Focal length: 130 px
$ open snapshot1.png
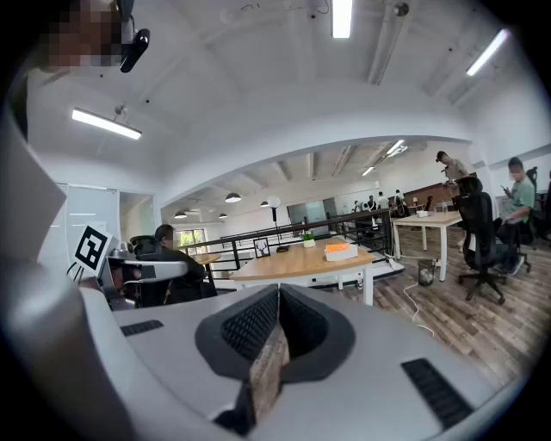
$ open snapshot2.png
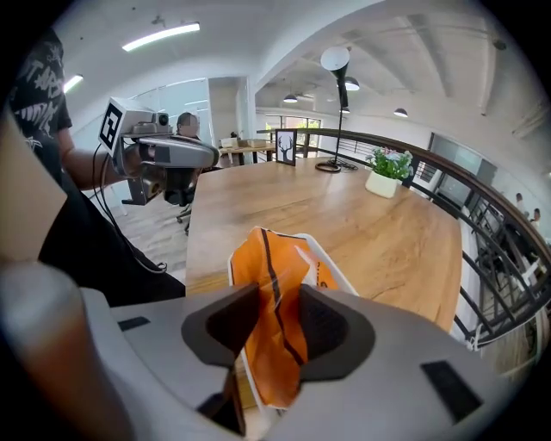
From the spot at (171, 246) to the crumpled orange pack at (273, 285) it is 6.0 feet.
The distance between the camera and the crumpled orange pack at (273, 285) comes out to 0.3 feet.
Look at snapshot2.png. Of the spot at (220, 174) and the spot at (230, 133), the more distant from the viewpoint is the spot at (230, 133).
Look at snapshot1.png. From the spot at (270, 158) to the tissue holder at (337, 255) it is 6.1 feet.
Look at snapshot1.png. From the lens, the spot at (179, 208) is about 18.0 feet away.
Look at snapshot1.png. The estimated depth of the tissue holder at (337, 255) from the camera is 2.7 feet.
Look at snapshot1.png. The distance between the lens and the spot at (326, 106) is 5.9 feet.
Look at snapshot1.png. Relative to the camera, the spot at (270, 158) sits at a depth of 6.8 feet.
